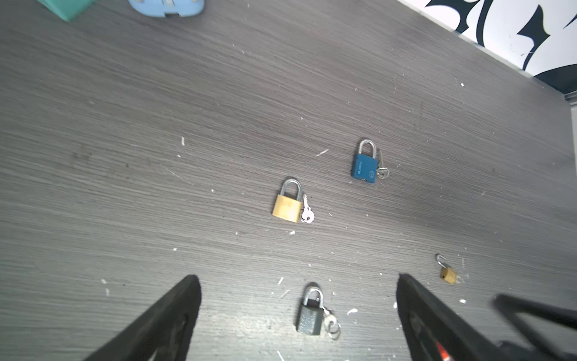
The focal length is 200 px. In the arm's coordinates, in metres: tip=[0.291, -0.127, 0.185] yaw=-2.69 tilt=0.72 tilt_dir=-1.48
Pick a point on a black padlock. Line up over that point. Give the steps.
Black padlock: at (309, 316)
Where the gripper would land: (253, 243)
Error right in the picture ≈ 0.072 m
Error up in the picture ≈ -0.084 m
Picture right, in the arm's axes = (cos(yaw), sin(yaw)) = (cos(-2.69), sin(-2.69)) = (-0.900, -0.436)
Picture up, in the arm's axes = (-sin(yaw), cos(yaw)) = (0.436, -0.900)
Move = error right × picture right + error up × picture up = 0.072 × (-0.900, -0.436) + (-0.084) × (0.436, -0.900) = (-0.101, 0.044) m
Target = tip + move = (0.291, -0.127) + (-0.101, 0.044) = (0.190, -0.083) m
Distance to move = √((-0.101)² + 0.044²) = 0.110 m
Lined up before moving (within 0.02 m)? 0.110 ≥ 0.02, so no
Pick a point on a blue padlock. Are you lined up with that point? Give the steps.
Blue padlock: at (364, 167)
Where the gripper would land: (253, 243)
Error right in the picture ≈ 0.160 m
Error up in the picture ≈ 0.100 m
Picture right, in the arm's axes = (cos(yaw), sin(yaw)) = (cos(-2.69), sin(-2.69)) = (-0.900, -0.436)
Picture up, in the arm's axes = (-sin(yaw), cos(yaw)) = (0.436, -0.900)
Move = error right × picture right + error up × picture up = 0.160 × (-0.900, -0.436) + 0.100 × (0.436, -0.900) = (-0.100, -0.160) m
Target = tip + move = (0.291, -0.127) + (-0.100, -0.160) = (0.191, -0.287) m
Distance to move = √((-0.100)² + (-0.160)²) = 0.189 m
Lined up (within 0.02 m)? 0.189 ≥ 0.02, so no
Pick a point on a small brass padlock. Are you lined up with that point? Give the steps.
Small brass padlock: at (448, 274)
Where the gripper would land: (253, 243)
Error right in the picture ≈ 0.315 m
Error up in the picture ≈ -0.056 m
Picture right, in the arm's axes = (cos(yaw), sin(yaw)) = (cos(-2.69), sin(-2.69)) = (-0.900, -0.436)
Picture up, in the arm's axes = (-sin(yaw), cos(yaw)) = (0.436, -0.900)
Move = error right × picture right + error up × picture up = 0.315 × (-0.900, -0.436) + (-0.056) × (0.436, -0.900) = (-0.308, -0.087) m
Target = tip + move = (0.291, -0.127) + (-0.308, -0.087) = (-0.017, -0.214) m
Distance to move = √((-0.308)² + (-0.087)²) = 0.320 m
Lined up (within 0.02 m)? 0.320 ≥ 0.02, so no
